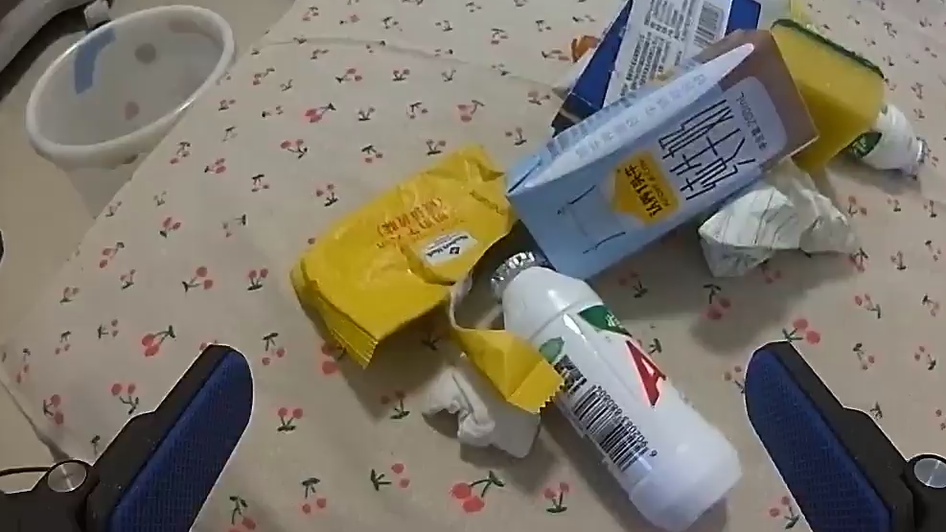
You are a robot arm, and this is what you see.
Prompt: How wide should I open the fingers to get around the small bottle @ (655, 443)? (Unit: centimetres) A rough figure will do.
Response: Approximately 3 centimetres

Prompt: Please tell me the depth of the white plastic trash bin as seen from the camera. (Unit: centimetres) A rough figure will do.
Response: Approximately 46 centimetres

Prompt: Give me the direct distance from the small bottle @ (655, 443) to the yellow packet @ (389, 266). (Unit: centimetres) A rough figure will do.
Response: Approximately 12 centimetres

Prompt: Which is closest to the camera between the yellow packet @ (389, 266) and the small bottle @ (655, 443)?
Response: The small bottle

